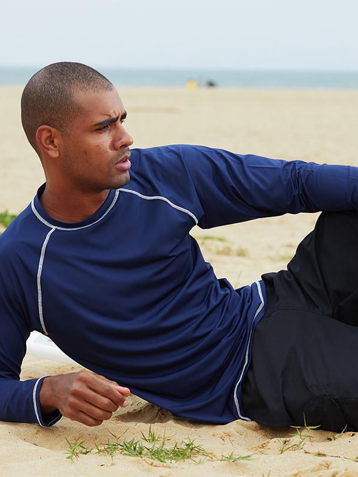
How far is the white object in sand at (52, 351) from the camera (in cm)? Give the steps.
Endpoints: (26, 352), (78, 364)
Real size: about 25.4 cm
Size in pixels = sqrt((78 - 26)^2 + (364 - 352)^2) = 53 px
Focal length: about 740 px
Depth = focal length * real size / size in pixels = 740 * 25.4 / 53 = 354.6 cm
